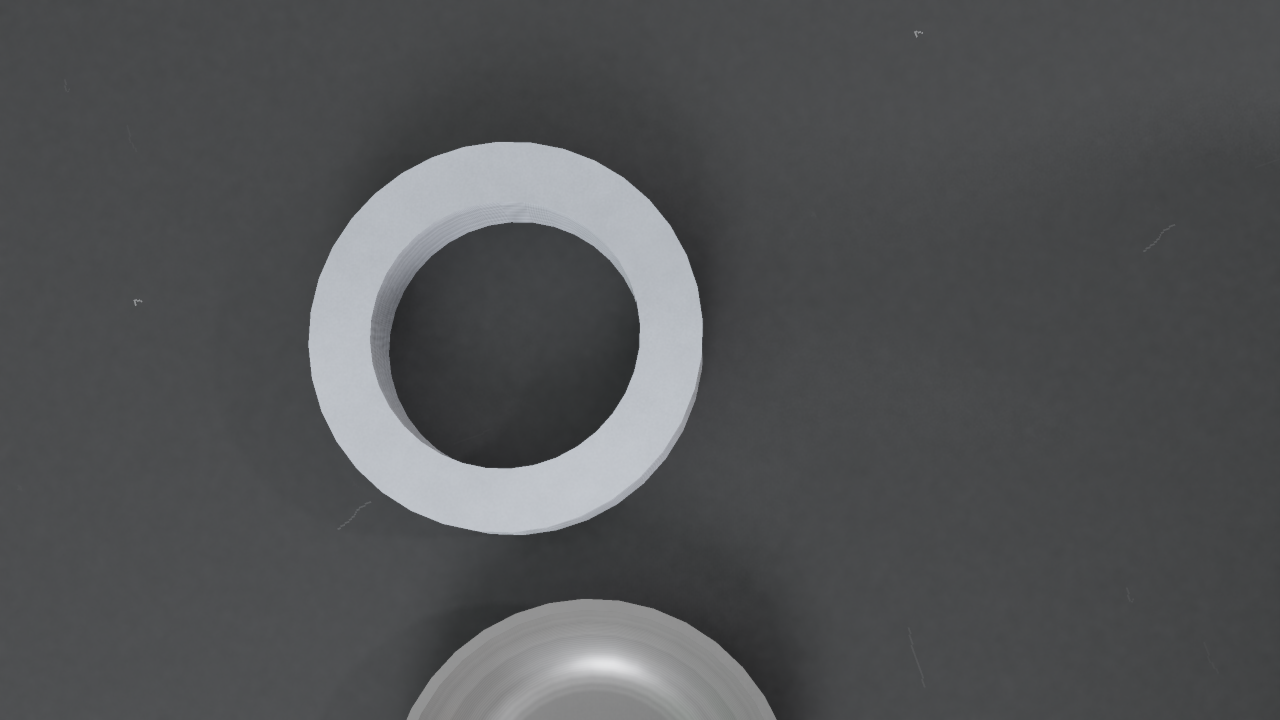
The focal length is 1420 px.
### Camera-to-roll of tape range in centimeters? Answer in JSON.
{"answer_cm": 40}

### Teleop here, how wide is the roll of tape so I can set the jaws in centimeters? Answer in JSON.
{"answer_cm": 11}

